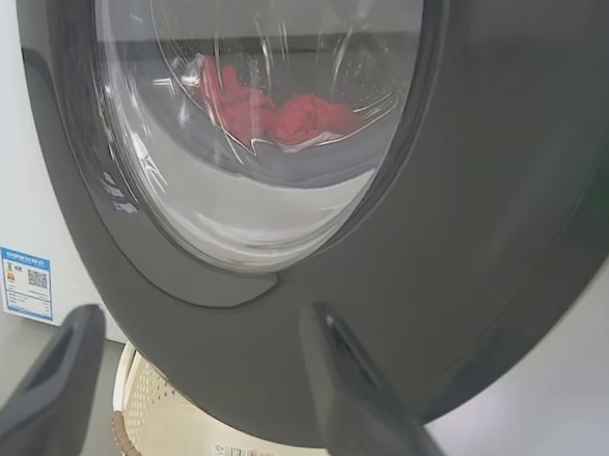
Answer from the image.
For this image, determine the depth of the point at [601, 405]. 0.86 m
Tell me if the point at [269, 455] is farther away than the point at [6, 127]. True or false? True
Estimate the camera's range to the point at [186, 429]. 0.59 m
